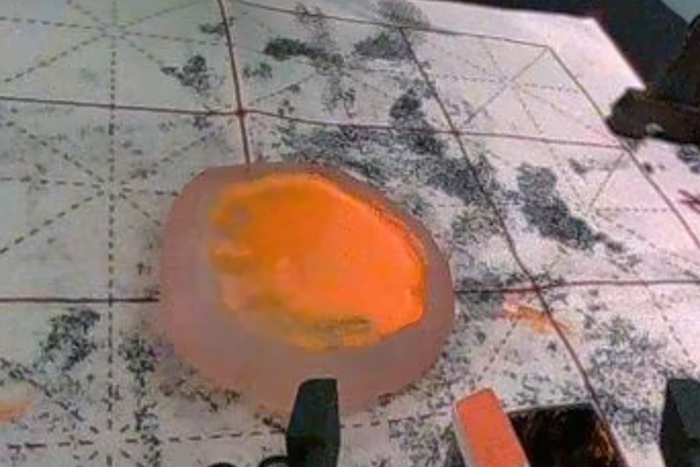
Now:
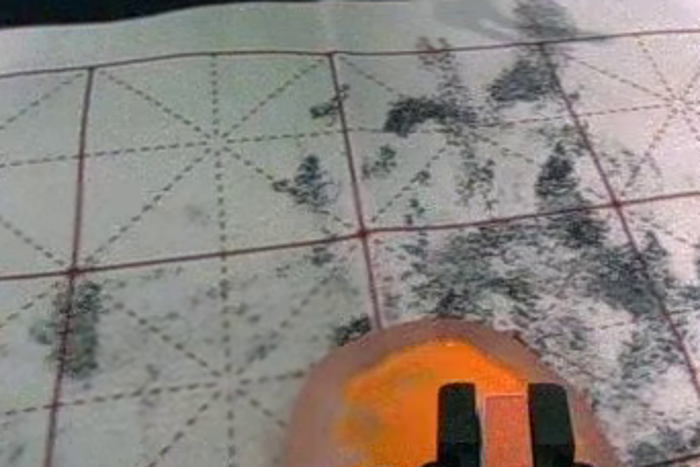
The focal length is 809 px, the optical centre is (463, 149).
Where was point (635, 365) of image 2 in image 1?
[465, 230]
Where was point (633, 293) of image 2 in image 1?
[465, 188]
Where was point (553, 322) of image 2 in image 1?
[399, 196]
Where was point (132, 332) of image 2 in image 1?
[22, 142]
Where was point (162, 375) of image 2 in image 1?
[50, 173]
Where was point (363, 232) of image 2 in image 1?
[240, 111]
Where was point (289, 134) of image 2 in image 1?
[180, 38]
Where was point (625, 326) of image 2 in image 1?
[458, 207]
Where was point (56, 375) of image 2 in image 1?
out of view
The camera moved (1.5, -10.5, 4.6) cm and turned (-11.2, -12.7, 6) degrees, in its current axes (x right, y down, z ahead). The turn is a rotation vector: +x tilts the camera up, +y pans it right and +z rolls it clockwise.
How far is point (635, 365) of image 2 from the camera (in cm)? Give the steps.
In image 1: (465, 230)
Lens distortion: small
Corrected for the turn = (465, 230) rotated by (11.2, 12.7, -6) degrees = (648, 61)
Shift in y = 61 − 365 = -304 px
Pixels from centre = 61 − 149 = -88 px
Depth = (focal length × move down − pixels from centre × move ahead) ÷ shift = (809 × (-10.5) − (-88) × 4.6) ÷ (-304) = (-8494.5 − (-404.8)) ÷ (-304) = -8089.7 ÷ (-304) = 26.6 cm
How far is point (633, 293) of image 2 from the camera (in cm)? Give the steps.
In image 1: (465, 188)
Lens distortion: small
Corrected for the turn = (465, 188) rotated by (11.2, 12.7, -6) degrees = (644, 17)
Shift in y = 17 − 293 = -276 px
Pixels from centre = 17 − 149 = -132 px
Depth = (focal length × move down − pixels from centre × move ahead) ÷ shift = (809 × (-10.5) − (-132) × 4.6) ÷ (-276) = (-8494.5 − (-607.2)) ÷ (-276) = -7887.3 ÷ (-276) = 28.6 cm
